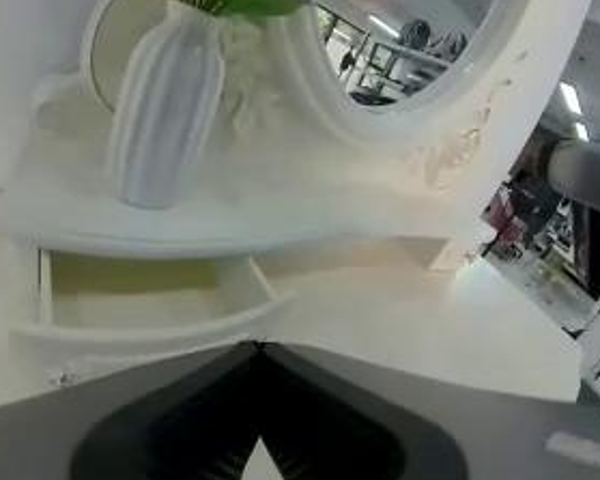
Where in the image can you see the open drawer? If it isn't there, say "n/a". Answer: <138, 291>
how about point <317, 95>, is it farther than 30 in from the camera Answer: nope
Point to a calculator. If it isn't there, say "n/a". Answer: n/a
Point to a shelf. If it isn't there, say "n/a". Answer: <315, 218>
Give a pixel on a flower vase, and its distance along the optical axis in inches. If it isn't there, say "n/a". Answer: <166, 106>, 6.2 in
